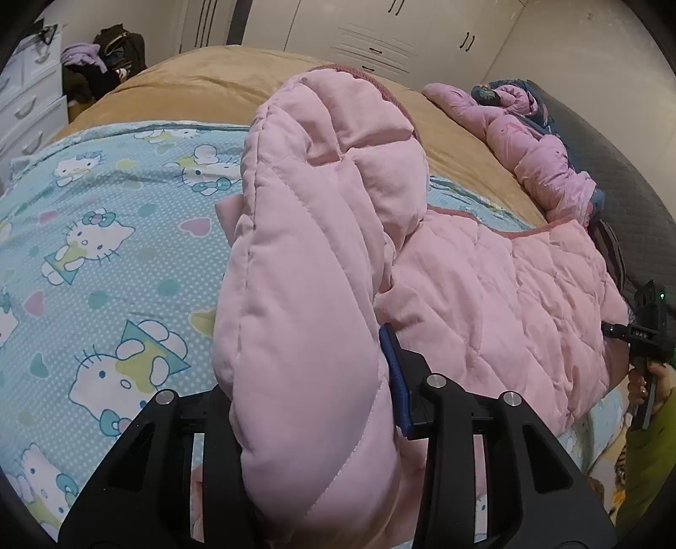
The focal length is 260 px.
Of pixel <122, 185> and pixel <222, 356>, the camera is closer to pixel <222, 356>.
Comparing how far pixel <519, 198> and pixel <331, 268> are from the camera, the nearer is pixel <331, 268>.
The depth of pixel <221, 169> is 12.3 in.
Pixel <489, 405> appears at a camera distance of 2.6 in.
